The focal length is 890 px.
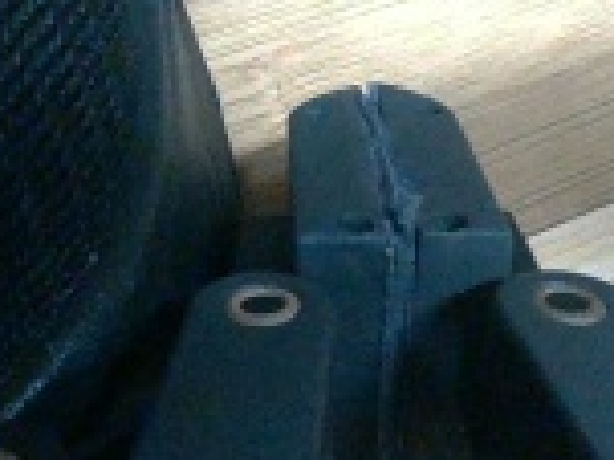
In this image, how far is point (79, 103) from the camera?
0.07m

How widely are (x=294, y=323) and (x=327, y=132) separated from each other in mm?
30

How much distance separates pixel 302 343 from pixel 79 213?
22 mm

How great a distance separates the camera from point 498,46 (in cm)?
13.3

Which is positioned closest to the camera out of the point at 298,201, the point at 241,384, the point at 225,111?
the point at 241,384

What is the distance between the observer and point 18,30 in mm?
63

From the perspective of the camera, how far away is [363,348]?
0.08 meters

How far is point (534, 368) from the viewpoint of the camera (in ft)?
0.21

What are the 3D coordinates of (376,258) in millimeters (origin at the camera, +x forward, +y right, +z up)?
(77, 6, -2)

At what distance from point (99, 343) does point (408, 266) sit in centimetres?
2.7

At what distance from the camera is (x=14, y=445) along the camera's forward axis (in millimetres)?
57

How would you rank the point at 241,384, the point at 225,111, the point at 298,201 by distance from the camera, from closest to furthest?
the point at 241,384, the point at 298,201, the point at 225,111

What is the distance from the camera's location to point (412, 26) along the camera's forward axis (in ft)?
0.44

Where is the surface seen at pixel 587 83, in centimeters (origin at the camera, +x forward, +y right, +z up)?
(13.1, 4.1, 2.2)

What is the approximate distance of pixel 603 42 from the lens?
0.440 feet

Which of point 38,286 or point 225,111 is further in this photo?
point 225,111

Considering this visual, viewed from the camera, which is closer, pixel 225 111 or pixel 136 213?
pixel 136 213

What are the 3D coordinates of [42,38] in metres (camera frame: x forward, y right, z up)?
(0.065, -0.020, 0.015)

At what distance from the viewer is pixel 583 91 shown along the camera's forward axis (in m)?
0.13

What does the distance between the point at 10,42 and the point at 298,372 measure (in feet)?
0.10

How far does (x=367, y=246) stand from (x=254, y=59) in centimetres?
6.3

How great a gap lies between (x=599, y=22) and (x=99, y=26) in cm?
9.1

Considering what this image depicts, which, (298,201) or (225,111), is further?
(225,111)
